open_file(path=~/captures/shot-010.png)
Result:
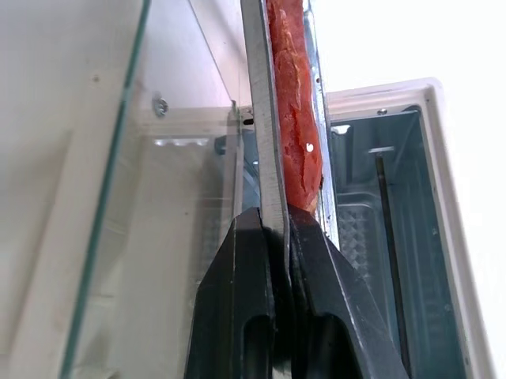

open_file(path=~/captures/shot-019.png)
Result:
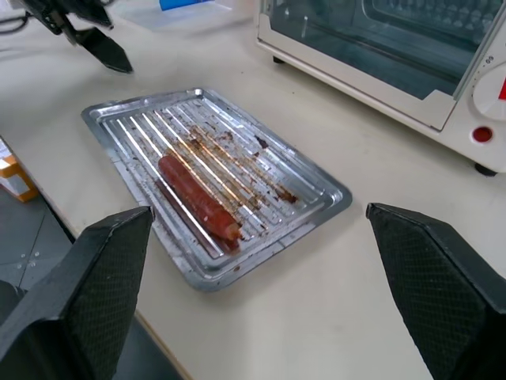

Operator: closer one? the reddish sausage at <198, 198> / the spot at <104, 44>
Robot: The reddish sausage at <198, 198>
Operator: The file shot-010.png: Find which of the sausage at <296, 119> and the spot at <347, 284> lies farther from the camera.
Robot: The sausage at <296, 119>
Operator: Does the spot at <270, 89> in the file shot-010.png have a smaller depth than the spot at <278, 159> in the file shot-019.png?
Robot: Yes
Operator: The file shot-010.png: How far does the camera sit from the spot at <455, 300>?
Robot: 21.1 centimeters
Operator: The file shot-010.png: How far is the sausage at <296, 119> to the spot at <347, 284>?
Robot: 4.8 centimeters
